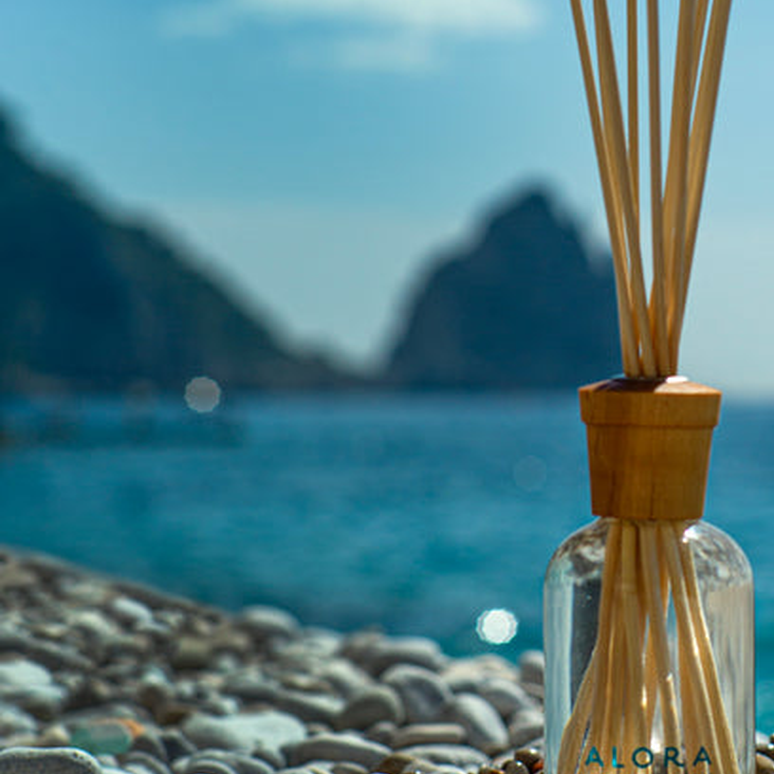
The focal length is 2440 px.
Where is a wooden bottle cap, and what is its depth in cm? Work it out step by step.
Pixel: (649, 446)
Edges: (647, 518), (651, 378)
Apparent size = √((651 - 647)² + (518 - 378)²) = 140 px
Real size ≈ 5.1 cm
Distance = focal length × real size / apparent size = 2440 × 5.1 / 140 = 88.9 cm
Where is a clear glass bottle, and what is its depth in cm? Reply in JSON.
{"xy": [649, 663], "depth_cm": 88.6}
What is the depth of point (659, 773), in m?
0.885
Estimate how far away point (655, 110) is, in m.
0.903
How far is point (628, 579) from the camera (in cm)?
88.2
